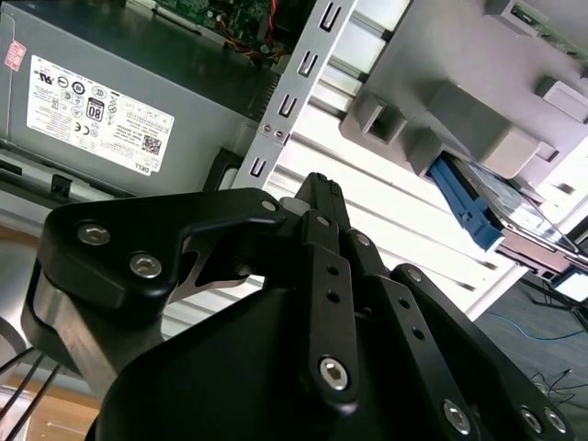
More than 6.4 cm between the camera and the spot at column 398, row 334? Yes.
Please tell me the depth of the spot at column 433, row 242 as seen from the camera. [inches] 17.0 in.
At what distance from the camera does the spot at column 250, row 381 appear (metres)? 0.064 m.
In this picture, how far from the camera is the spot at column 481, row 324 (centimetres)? 163.6 cm.
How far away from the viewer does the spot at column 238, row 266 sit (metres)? 0.110 m.
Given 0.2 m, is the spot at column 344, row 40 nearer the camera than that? No.
